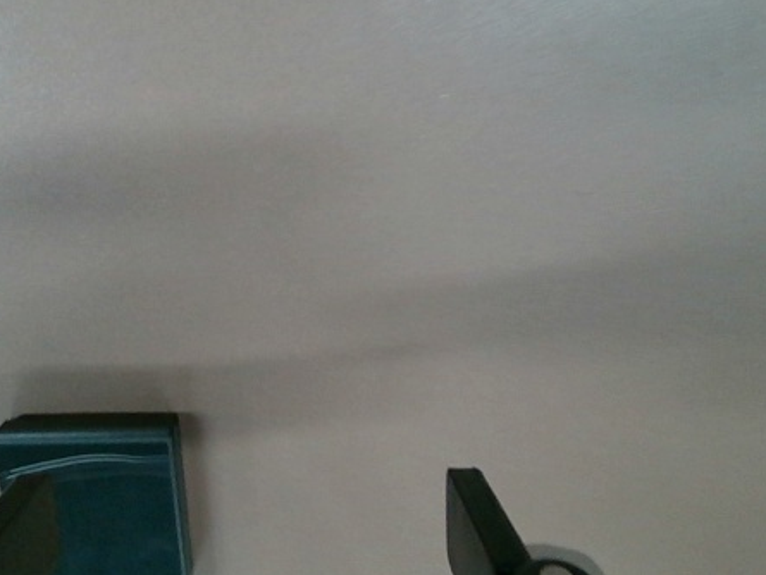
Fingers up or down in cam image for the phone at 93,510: Down.
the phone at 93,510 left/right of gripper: Left.
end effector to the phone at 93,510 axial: 8.9 cm.
